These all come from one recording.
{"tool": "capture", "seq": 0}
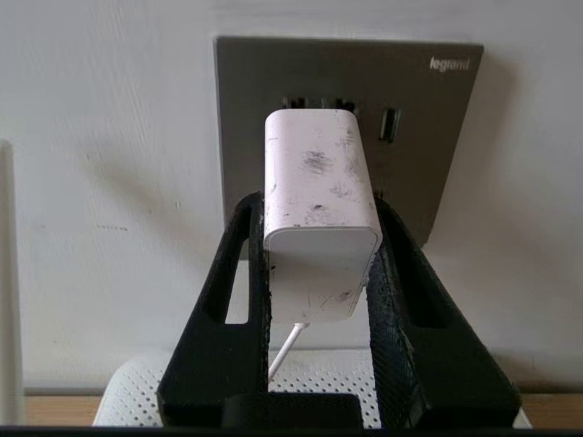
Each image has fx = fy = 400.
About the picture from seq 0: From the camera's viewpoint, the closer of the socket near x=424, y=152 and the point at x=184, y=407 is the point at x=184, y=407.
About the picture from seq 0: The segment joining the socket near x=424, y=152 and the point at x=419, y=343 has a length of 9 centimeters.
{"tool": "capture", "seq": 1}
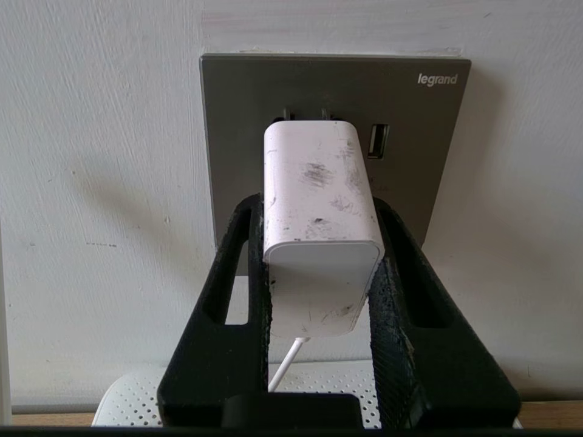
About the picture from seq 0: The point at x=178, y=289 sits 19 centimeters from the camera.
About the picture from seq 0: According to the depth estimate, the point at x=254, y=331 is 8 centimeters from the camera.
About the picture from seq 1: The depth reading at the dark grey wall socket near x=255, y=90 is 13 centimeters.
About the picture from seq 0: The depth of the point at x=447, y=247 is 18 centimeters.
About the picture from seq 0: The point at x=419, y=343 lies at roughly 8 centimeters from the camera.
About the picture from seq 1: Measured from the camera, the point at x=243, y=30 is 13 centimeters away.
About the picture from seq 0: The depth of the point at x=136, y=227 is 17 centimeters.
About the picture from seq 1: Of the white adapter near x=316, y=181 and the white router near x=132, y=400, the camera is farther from the white router.
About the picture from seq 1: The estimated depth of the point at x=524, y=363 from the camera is 22 centimeters.
